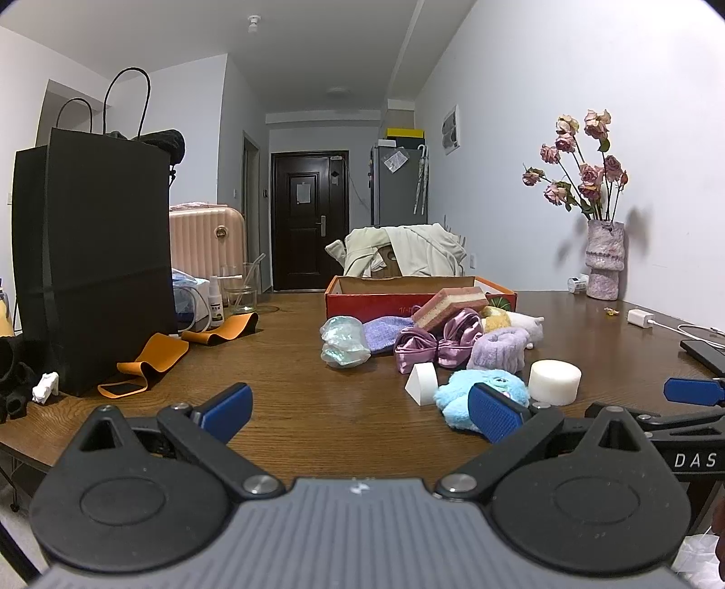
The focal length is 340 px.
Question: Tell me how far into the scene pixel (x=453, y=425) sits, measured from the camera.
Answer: 28 cm

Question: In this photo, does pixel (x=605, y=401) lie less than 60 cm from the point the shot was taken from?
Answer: yes

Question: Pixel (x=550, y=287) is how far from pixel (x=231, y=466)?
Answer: 148 cm

